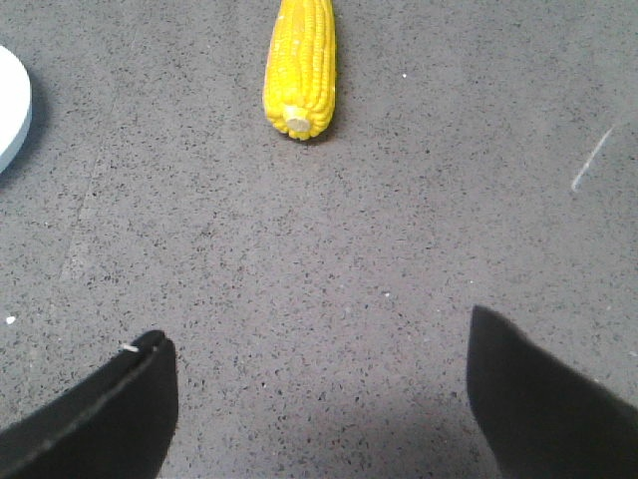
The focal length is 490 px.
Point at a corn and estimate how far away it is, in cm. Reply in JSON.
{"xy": [300, 67], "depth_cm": 34.0}
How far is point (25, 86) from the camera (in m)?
0.360
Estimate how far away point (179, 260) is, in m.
0.310
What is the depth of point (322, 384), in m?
0.271
